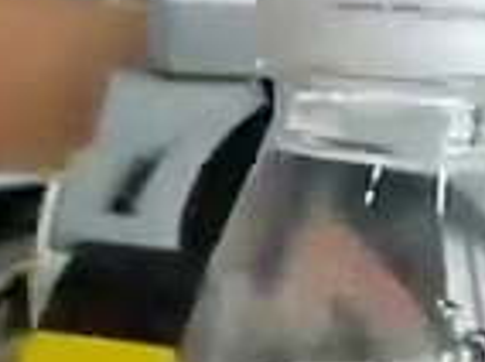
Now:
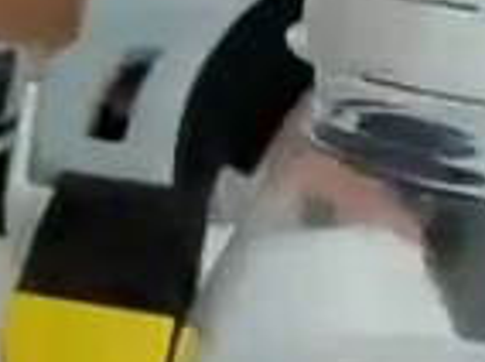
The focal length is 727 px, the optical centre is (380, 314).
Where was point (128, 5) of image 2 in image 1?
moved
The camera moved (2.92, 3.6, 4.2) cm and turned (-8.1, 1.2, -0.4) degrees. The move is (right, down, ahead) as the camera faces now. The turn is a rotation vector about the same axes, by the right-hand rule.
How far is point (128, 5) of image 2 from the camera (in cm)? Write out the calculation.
Same point in image 1: it moved, so can't triangulate
Estimated depth ≈ 11.4 cm
